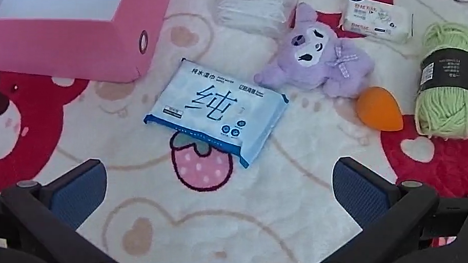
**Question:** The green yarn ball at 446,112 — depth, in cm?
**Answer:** 31.0

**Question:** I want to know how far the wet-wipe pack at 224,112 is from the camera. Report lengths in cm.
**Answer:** 37.0

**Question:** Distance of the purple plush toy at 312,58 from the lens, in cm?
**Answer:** 38.0

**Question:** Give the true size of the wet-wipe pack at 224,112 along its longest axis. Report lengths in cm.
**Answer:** 11.9

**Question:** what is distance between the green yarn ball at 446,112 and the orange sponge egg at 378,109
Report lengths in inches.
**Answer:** 2.8

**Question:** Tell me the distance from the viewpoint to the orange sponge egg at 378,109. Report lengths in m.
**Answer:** 0.353

